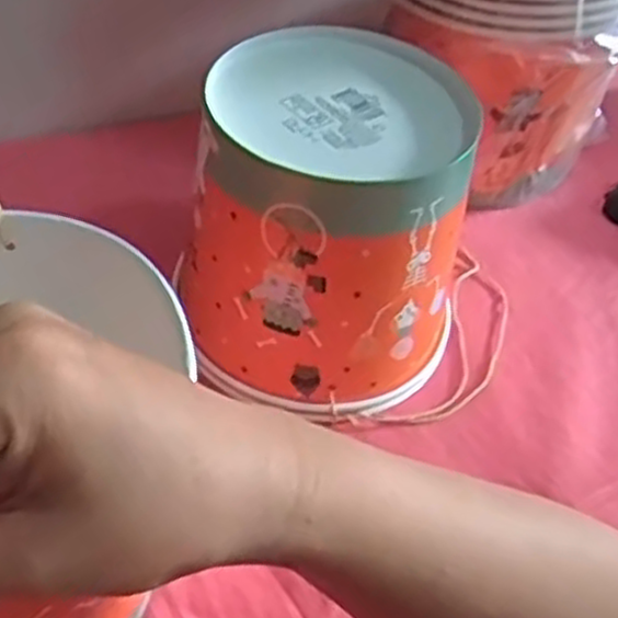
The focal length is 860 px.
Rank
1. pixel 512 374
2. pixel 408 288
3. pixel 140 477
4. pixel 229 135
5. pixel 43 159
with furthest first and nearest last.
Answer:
1. pixel 43 159
2. pixel 512 374
3. pixel 408 288
4. pixel 229 135
5. pixel 140 477

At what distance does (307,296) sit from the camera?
1.312 feet

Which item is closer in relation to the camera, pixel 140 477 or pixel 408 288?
pixel 140 477

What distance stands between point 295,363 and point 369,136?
0.379ft

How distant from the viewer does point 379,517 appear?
0.236m

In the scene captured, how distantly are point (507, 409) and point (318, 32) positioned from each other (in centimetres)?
22.2

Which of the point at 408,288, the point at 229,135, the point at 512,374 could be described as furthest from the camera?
the point at 512,374

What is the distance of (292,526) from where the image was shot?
222 mm

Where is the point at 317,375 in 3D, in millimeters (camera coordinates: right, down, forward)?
(4, 33, 431)

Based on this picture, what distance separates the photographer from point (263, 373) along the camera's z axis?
17.10 inches

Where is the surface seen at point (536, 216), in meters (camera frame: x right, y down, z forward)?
(0.153, -0.063, 0.591)

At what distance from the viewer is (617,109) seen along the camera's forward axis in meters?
0.687

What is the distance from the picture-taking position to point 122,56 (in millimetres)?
597

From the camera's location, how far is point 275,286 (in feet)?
1.315

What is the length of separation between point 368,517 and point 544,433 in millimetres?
246

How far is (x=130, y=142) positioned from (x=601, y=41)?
1.040 feet

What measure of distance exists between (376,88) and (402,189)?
3.34 inches

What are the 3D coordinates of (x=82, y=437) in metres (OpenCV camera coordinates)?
(-0.049, 0.028, 0.184)

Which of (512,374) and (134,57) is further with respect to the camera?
(134,57)

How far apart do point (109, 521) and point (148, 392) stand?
3.0cm

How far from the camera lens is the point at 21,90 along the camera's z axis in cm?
59.3

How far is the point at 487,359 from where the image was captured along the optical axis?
0.494 m

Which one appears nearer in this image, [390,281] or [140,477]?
[140,477]
